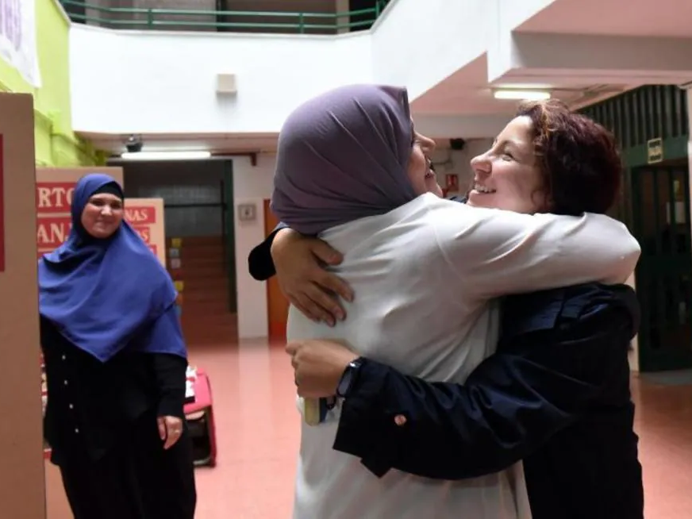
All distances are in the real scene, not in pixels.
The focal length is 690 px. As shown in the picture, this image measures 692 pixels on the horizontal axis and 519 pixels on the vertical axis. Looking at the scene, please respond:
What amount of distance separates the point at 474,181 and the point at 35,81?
5279 millimetres

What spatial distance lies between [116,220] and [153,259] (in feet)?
0.60

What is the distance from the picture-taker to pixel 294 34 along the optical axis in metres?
7.64

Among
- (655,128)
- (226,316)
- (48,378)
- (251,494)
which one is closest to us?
(48,378)

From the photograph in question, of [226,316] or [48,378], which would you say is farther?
[226,316]

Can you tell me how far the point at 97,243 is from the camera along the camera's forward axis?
2364mm

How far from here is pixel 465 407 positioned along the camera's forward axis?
2.96 feet

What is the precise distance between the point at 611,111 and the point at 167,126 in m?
4.41

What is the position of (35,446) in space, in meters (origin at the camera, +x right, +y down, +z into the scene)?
(-0.55, 0.33, 1.22)

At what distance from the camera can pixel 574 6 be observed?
3697 millimetres

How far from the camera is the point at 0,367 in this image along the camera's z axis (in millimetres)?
1199

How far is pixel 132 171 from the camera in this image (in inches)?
477

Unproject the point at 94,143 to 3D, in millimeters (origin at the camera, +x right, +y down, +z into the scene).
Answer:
(-2975, -1372, 8180)

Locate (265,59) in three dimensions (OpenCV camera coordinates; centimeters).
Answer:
(-87, -216, 750)

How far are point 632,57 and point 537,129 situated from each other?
373 centimetres

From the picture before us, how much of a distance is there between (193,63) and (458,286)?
6994 mm

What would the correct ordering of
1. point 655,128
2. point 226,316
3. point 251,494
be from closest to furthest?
point 251,494
point 655,128
point 226,316

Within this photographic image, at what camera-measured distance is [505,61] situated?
4301mm

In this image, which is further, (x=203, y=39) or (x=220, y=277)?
(x=220, y=277)

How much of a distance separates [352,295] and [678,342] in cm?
633

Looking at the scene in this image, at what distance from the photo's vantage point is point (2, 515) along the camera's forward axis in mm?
1195

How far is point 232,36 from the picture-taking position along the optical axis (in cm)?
745

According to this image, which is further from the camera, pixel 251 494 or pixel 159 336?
pixel 251 494
